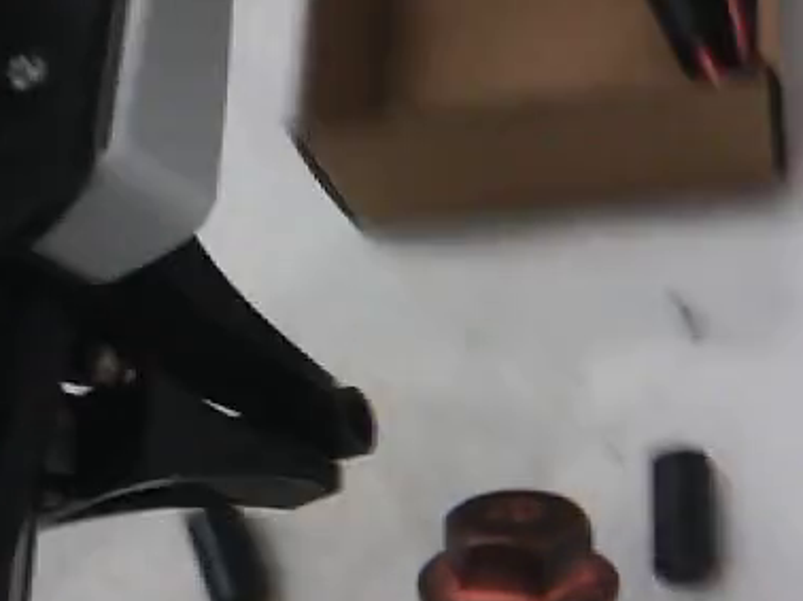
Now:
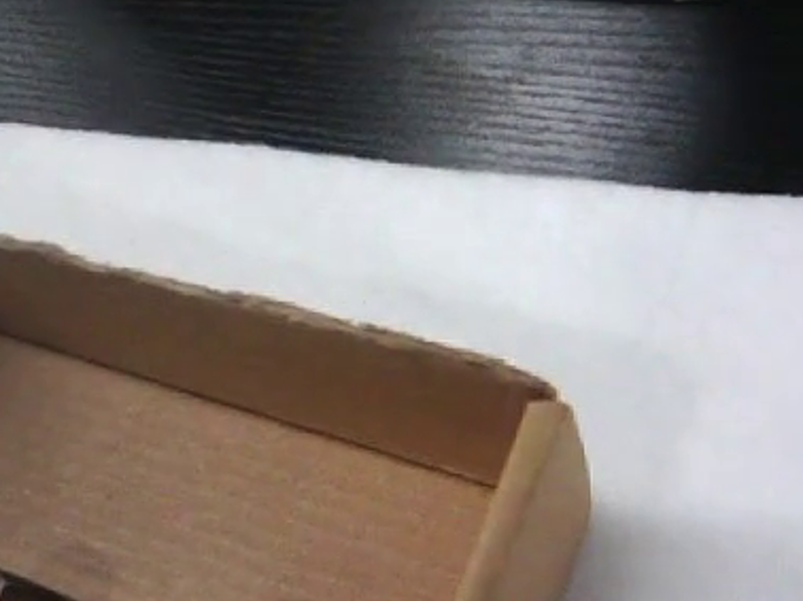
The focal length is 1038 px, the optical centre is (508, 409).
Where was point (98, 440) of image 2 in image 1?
out of view
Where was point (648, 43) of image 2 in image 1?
out of view
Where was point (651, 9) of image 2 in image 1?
out of view
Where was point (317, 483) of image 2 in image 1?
out of view
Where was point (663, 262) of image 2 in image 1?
out of view
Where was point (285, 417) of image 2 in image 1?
out of view
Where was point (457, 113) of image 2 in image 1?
out of view
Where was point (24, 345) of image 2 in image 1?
out of view
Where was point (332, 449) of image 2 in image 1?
out of view
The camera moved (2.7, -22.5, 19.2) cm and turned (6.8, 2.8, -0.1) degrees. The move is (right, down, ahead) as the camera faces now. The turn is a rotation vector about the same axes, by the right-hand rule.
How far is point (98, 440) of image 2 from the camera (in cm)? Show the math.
Match in image 1: out of view, so can't triangulate
Depth ≈ 22.4 cm
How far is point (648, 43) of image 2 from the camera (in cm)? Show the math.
Match in image 1: out of view, so can't triangulate
Depth ≈ 22.9 cm
